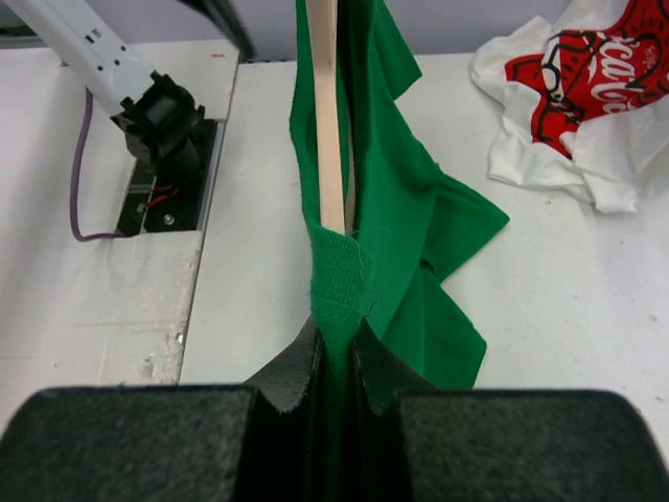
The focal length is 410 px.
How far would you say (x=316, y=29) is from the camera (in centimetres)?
12.6

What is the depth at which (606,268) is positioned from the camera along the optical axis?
49.7 cm

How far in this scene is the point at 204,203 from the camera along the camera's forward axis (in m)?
0.57

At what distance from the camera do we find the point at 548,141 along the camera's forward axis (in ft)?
1.81

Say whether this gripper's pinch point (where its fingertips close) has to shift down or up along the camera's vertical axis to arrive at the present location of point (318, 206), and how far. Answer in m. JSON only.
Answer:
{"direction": "up", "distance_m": 0.033}

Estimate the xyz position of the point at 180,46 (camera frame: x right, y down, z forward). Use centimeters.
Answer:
(-28.9, -37.5, 72.4)

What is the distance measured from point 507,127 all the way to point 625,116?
0.14 meters

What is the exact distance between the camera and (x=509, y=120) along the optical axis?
590 mm

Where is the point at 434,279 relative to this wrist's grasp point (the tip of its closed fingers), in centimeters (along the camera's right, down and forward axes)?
(11.1, 0.9, 34.4)

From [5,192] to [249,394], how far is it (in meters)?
0.75

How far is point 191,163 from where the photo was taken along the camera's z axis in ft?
1.80

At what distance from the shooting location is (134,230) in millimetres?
553

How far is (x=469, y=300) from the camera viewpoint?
487 mm

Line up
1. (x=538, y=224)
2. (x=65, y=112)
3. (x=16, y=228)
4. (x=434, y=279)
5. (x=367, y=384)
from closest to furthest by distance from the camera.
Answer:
(x=367, y=384) → (x=434, y=279) → (x=538, y=224) → (x=16, y=228) → (x=65, y=112)

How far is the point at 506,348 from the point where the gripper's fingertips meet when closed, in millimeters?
370

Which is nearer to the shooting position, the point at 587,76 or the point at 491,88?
the point at 587,76

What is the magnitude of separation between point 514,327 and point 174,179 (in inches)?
18.80

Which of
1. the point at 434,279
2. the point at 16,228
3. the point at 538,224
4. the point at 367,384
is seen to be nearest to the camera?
the point at 367,384

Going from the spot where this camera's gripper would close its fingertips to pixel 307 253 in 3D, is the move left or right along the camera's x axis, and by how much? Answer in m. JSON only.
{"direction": "left", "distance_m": 0.043}

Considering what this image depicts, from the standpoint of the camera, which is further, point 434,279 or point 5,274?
point 5,274

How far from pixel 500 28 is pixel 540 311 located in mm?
511

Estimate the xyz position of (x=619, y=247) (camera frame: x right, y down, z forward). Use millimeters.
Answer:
(346, -13, 509)

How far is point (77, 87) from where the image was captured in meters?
0.69

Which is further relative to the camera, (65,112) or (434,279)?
(65,112)

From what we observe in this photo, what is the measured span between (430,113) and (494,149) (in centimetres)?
11.7

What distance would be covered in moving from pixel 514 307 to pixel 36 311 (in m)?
0.58

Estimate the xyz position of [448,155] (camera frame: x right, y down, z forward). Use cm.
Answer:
(15.2, -14.7, 59.0)
